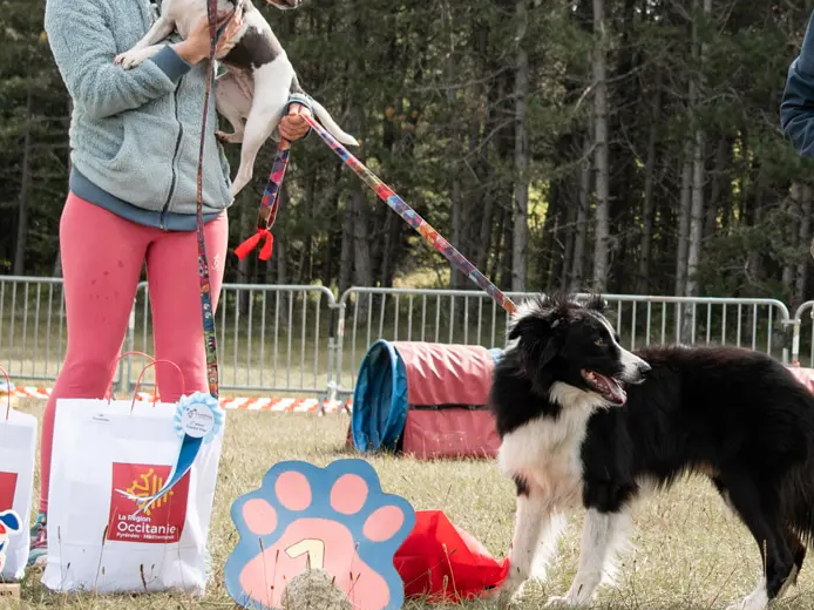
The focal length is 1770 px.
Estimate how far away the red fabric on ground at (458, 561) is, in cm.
467.2
